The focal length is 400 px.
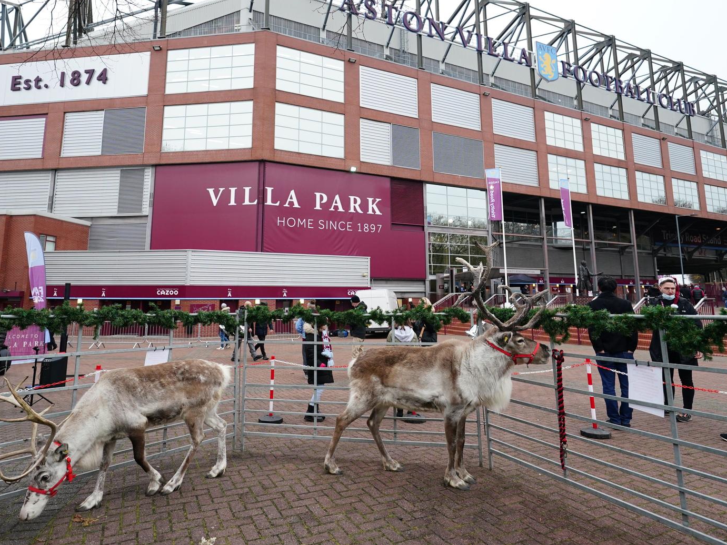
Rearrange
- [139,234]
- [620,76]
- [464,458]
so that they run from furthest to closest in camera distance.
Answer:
[620,76], [139,234], [464,458]

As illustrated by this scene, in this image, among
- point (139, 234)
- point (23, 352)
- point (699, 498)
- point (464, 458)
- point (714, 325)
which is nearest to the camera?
point (714, 325)

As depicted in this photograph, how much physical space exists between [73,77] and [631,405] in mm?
38362

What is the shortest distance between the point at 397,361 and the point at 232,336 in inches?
133

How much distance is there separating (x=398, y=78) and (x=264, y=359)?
88.3ft

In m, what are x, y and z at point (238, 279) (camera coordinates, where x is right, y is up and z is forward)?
(-8.20, -0.44, 25.44)

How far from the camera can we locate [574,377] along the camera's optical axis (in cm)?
1194

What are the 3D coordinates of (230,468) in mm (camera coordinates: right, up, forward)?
(-1742, -2540, 5135)

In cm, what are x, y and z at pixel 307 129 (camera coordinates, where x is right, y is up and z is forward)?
(-429, 1054, 2929)

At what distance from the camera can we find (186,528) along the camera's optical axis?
3631 mm

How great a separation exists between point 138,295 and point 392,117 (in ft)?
74.9

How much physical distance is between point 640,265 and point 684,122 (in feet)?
79.8

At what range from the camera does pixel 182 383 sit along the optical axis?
464cm

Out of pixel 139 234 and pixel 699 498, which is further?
pixel 139 234

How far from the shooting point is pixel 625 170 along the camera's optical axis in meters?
42.3

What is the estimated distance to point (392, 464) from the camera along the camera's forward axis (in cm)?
518

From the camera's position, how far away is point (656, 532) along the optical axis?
3869mm

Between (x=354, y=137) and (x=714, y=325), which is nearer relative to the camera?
(x=714, y=325)

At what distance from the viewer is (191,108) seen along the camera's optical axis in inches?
1112

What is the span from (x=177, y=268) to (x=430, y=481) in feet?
76.9

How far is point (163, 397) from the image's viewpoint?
14.5 feet

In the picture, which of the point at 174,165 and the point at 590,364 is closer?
the point at 590,364

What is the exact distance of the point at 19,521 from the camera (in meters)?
3.66
